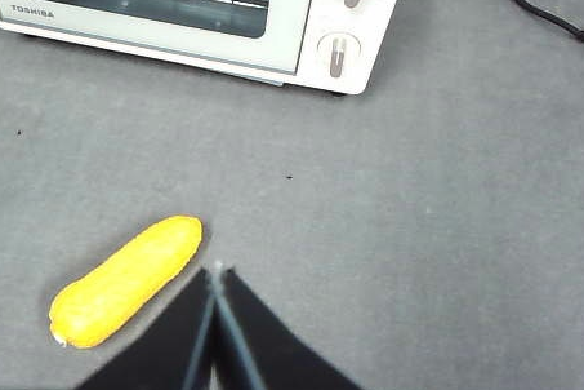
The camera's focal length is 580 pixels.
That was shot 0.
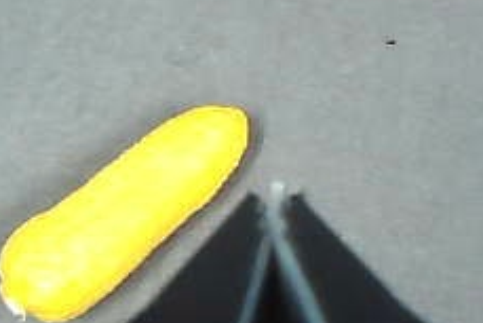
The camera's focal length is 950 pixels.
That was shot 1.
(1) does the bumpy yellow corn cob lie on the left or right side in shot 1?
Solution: left
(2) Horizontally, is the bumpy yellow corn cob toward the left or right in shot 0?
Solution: left
